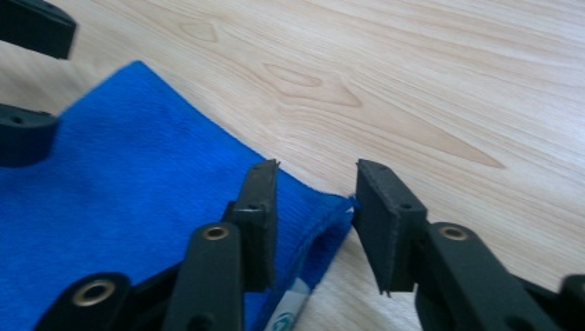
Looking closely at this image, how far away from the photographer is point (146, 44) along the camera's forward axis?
188 mm

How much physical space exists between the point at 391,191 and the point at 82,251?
102mm

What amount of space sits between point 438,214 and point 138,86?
14.6 centimetres

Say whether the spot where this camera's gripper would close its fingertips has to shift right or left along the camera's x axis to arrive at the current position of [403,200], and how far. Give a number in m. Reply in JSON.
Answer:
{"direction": "right", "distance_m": 0.019}

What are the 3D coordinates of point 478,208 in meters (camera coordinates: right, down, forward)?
(0.080, 0.019, 0.128)

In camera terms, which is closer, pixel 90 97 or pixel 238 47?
pixel 90 97

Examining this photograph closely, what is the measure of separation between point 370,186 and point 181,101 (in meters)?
0.10

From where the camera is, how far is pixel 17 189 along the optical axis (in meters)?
0.12

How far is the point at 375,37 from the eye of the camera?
7.17 inches

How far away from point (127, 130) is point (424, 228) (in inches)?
4.83

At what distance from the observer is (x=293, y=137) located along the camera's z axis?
0.15m

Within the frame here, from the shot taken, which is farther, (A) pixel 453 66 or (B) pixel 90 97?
(A) pixel 453 66

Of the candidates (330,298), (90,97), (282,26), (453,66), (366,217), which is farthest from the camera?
(282,26)

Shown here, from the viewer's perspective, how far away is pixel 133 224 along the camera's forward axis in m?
0.11

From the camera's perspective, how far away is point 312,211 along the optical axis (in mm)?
103

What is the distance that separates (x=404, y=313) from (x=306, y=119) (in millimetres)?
97

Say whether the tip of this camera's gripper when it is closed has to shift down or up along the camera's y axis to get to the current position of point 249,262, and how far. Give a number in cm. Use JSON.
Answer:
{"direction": "down", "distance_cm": 1.7}

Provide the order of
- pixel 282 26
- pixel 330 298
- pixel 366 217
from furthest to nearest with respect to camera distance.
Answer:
pixel 282 26
pixel 330 298
pixel 366 217

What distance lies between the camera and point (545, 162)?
0.14 meters

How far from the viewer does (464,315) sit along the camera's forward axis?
50mm

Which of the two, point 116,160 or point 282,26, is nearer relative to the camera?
point 116,160

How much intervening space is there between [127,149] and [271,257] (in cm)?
8.8

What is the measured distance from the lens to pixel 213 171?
120mm

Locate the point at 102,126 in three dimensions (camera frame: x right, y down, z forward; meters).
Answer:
(-0.083, -0.017, 0.130)

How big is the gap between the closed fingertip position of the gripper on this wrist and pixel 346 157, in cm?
3.6

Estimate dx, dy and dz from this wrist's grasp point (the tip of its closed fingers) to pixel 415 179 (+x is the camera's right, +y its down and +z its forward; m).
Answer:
(0.047, 0.000, 0.023)

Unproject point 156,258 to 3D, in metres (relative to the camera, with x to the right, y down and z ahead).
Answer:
(-0.045, 0.031, 0.099)
